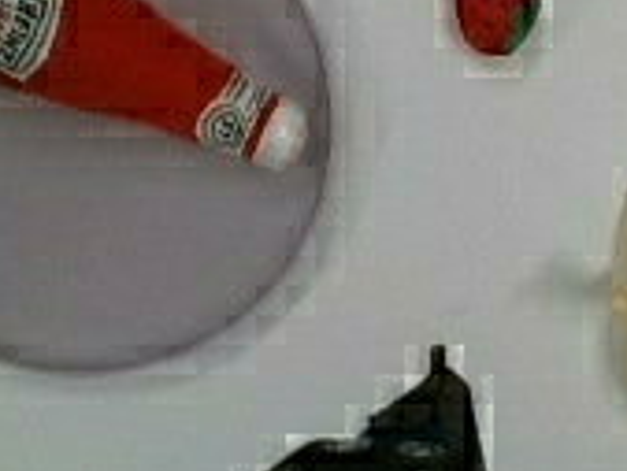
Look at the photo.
Check: pixel [153, 113] nearer than 38 cm to camera?
Answer: No.
Check: pixel [113, 168] nearer than 90 cm to camera?
Answer: Yes.
Check: pixel [383, 265] nearer than 100 cm to camera?
Answer: Yes.
Check: pixel [580, 272] nearer than 90 cm to camera?
Answer: Yes.
Check: pixel [35, 272] nearer than 100 cm to camera?
Answer: Yes.
Check: pixel [298, 357] nearer than 110 cm to camera?
Answer: Yes.
distance camera pixel [447, 76]
Tell me briefly.
Answer: Looks like 56.6 cm.
